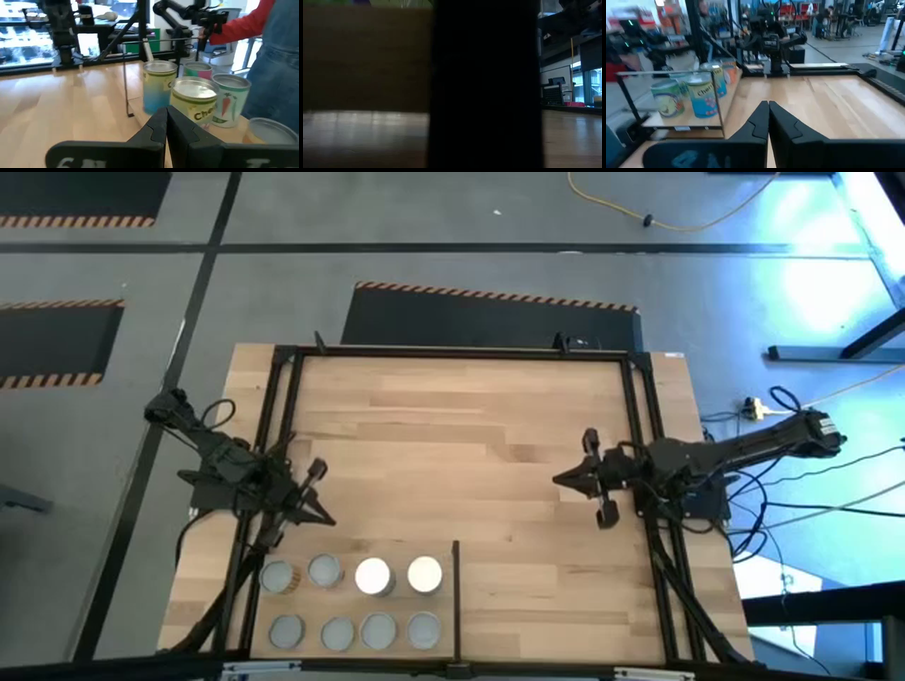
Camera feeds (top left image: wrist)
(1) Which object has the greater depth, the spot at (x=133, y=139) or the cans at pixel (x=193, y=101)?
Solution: The cans at pixel (x=193, y=101).
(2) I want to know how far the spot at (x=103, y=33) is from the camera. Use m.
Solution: Roughly 1.091 meters.
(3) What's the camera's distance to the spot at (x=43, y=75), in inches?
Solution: Roughly 24.3 inches.
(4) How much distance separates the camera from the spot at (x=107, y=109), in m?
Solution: Roughly 0.406 meters.
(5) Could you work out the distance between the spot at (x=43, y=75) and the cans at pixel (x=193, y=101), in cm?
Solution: Roughly 66.1 centimeters.
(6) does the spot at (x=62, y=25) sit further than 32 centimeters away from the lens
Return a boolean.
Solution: True
